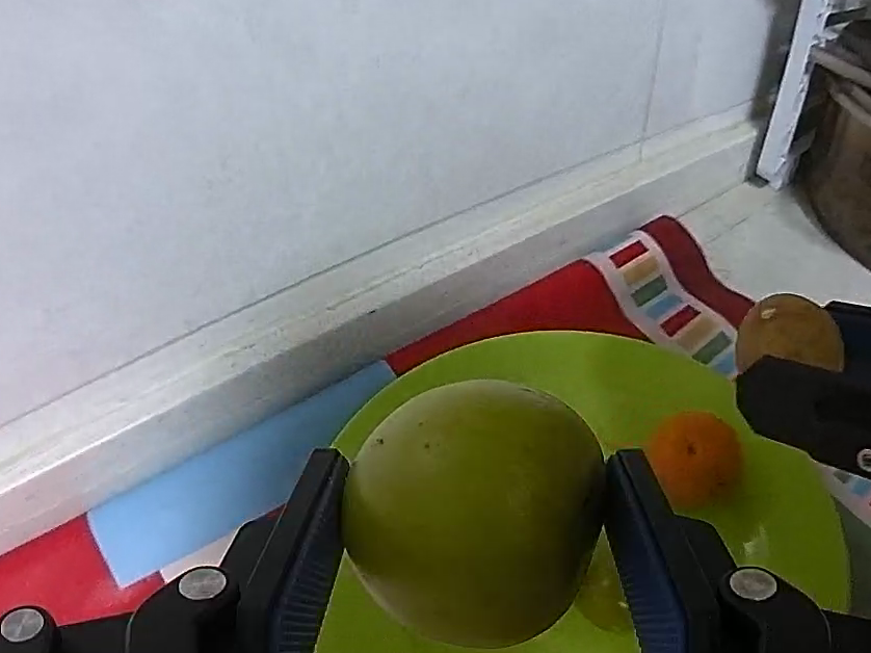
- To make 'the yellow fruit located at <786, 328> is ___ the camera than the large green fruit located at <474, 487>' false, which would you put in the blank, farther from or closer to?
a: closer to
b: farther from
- a
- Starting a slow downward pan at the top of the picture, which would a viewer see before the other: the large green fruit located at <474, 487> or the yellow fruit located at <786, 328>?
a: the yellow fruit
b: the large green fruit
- a
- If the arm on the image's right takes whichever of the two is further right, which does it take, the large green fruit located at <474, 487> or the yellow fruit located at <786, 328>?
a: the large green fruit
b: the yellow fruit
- b
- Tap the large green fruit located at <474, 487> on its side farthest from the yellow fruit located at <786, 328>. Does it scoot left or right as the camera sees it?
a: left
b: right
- b
